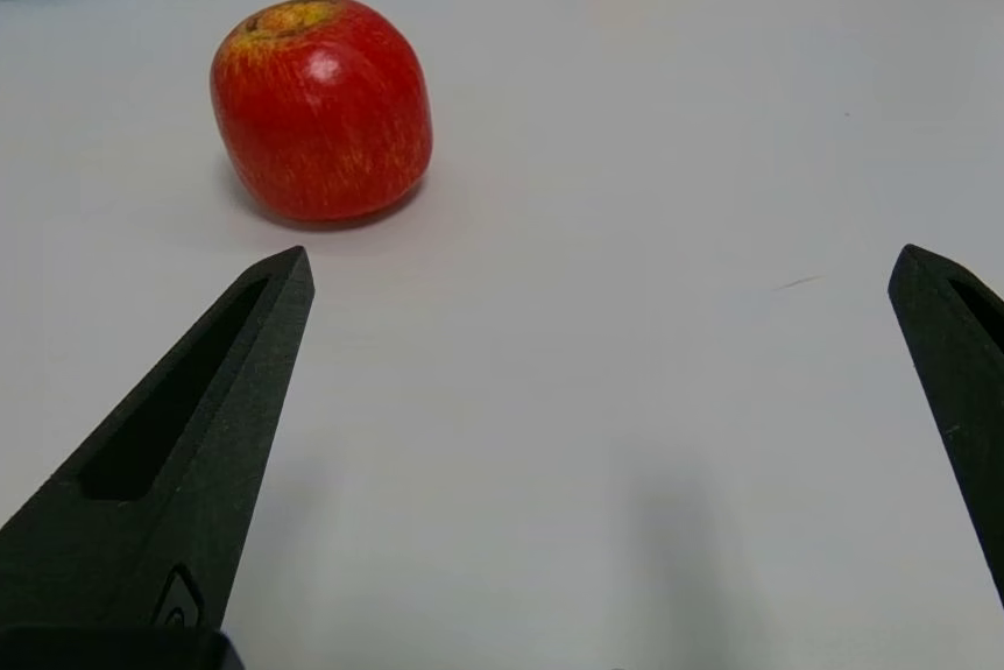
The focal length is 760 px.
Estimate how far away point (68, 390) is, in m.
0.230
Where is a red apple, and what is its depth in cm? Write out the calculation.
Pixel: (322, 111)
Edges: (220, 133), (426, 89)
Size in pixels = sqrt((426 - 220)^2 + (133 - 89)^2) = 211 px
Physical size ≈ 7.3 cm
Distance from the camera = focal length * physical size / size in pixels = 760 * 7.3 / 211 = 26.3 cm
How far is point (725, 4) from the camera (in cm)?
44.9
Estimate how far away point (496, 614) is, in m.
0.183
